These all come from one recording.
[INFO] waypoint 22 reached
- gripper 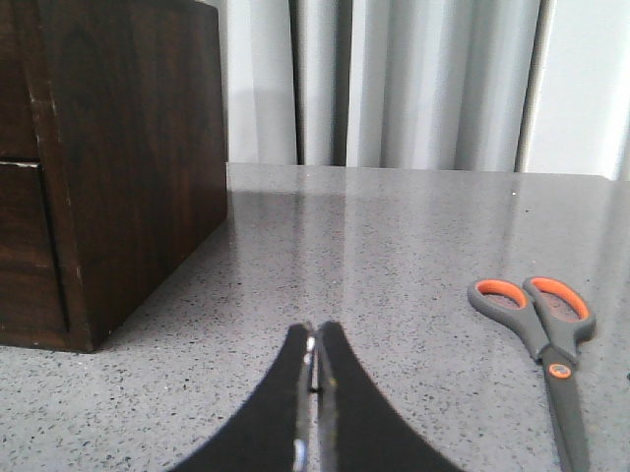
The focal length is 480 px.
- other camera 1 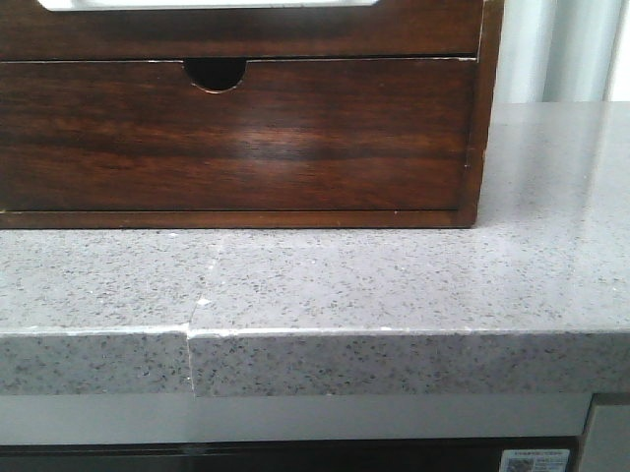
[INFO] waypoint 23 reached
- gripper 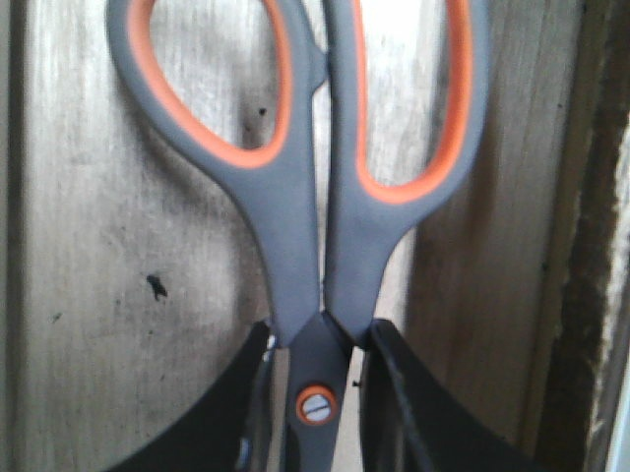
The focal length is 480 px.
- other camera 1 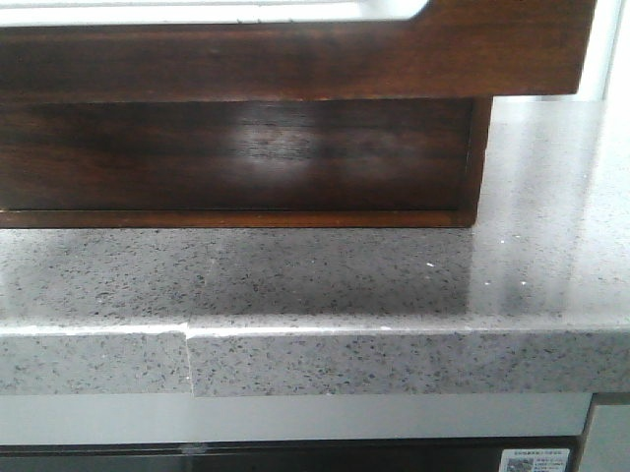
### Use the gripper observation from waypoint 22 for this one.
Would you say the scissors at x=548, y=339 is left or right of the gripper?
Right.

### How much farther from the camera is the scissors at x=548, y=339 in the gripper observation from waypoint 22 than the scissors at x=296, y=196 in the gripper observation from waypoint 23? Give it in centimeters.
19.2 centimetres.

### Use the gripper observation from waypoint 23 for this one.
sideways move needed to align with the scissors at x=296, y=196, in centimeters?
Left by 0.5 centimetres.

